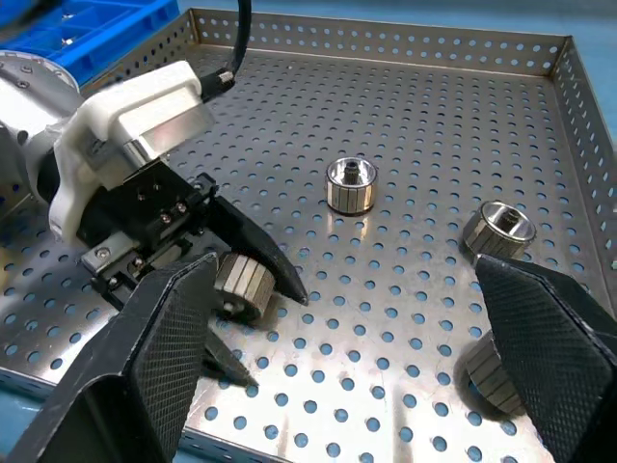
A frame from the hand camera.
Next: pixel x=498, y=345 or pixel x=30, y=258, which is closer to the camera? The nearer one is pixel x=498, y=345.
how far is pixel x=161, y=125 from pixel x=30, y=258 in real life approx 17.9 centimetres
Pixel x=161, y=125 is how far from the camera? Approximately 13.3 centimetres.
